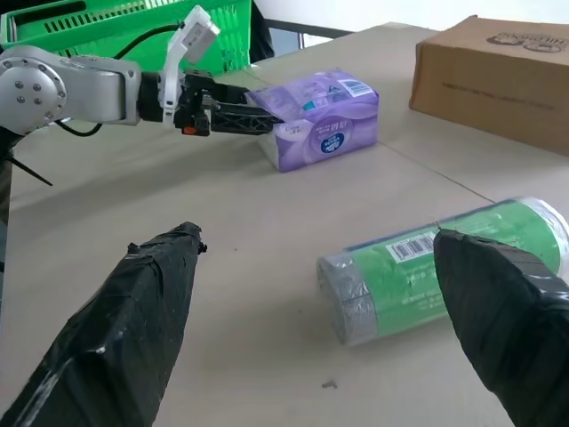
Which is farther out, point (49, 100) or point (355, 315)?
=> point (49, 100)
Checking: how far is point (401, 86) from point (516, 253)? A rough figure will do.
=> Close to 477 millimeters.
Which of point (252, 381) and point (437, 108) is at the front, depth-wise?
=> Point (252, 381) is nearer.
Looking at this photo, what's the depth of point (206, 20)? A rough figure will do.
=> Around 304 millimeters.
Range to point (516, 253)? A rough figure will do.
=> It's 75 millimeters away.
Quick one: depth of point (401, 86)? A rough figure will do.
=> I'd say 496 millimeters.
